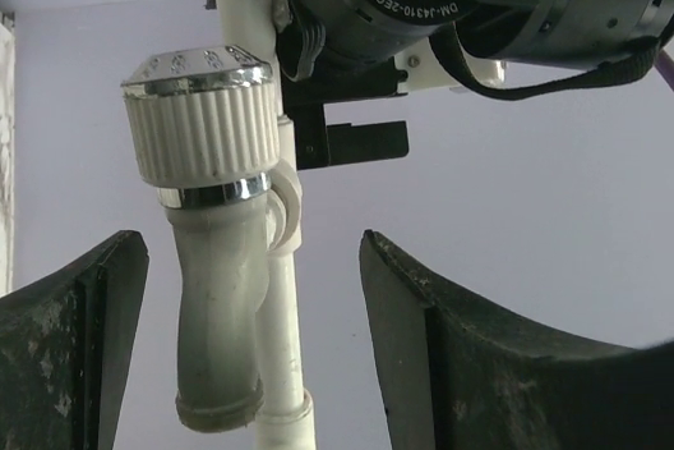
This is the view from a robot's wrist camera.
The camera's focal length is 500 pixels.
Figure out the distance from the fingertips to the white plastic pipe socket at (202, 110). (Unit: centimetres) Just the number.
=> 4.9
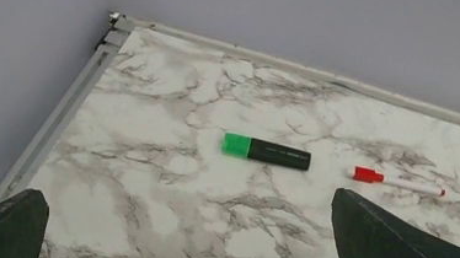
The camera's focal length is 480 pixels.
Figure out the distance from the fingertips to the green marker at (253, 149). (Unit: centimetres) Just the number.
=> 42.5
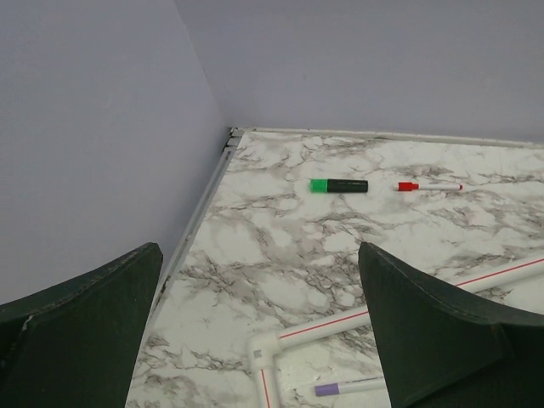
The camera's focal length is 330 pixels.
Figure out the distance from the fingertips to the white pipe at (265, 344). (Unit: centimetres) Just the number.
=> 34.3
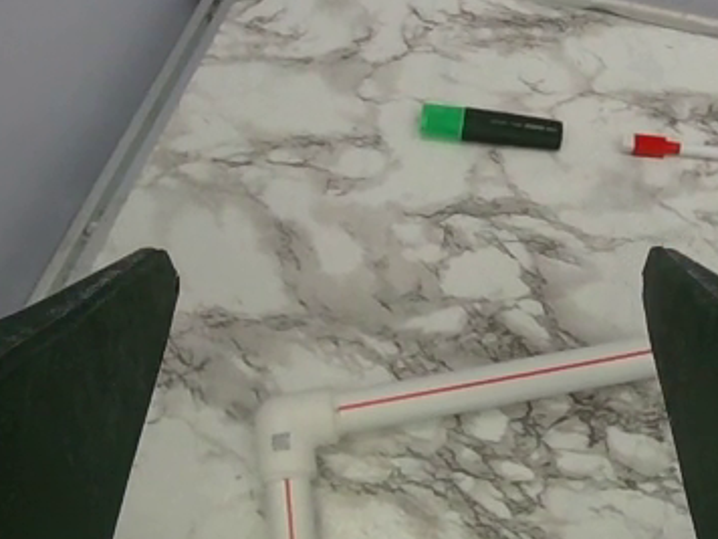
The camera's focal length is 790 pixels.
Figure out the distance from the fingertips to the green marker at (444, 122). (Unit: centimetres) Just the number.
=> 43.8
